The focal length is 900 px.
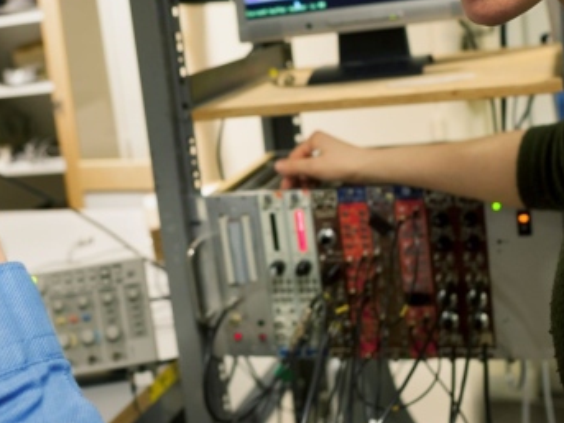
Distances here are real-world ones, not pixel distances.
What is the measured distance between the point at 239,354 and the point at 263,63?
23.7 inches

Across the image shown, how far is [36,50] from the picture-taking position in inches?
155

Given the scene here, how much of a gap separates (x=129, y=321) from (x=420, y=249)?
1.66 ft

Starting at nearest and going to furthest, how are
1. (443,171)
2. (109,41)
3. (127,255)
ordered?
(443,171) < (127,255) < (109,41)

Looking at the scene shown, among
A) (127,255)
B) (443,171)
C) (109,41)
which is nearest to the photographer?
(443,171)

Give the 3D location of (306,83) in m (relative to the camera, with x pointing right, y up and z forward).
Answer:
(0.04, 0.23, 1.61)

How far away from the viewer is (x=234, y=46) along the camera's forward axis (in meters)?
3.22

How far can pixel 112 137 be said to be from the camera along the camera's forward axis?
161 inches

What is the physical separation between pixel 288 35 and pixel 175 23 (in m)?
0.37

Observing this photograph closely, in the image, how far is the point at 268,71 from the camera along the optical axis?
1795 millimetres

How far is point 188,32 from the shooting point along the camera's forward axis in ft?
10.7

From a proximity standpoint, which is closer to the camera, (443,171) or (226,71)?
(443,171)

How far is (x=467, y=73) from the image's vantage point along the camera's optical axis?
4.82ft

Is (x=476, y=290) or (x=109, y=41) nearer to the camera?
(x=476, y=290)

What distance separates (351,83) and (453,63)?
0.68 ft

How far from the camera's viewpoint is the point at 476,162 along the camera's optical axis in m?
1.31

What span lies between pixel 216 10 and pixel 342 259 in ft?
6.57

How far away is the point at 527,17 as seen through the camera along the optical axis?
2.68 m

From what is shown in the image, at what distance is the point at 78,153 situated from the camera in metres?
3.73

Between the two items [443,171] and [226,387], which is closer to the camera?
[443,171]

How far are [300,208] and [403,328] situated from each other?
25 centimetres

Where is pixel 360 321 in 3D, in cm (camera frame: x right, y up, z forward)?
(12, -17, 144)

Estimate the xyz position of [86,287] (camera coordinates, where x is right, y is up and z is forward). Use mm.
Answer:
(-331, -128, 1507)
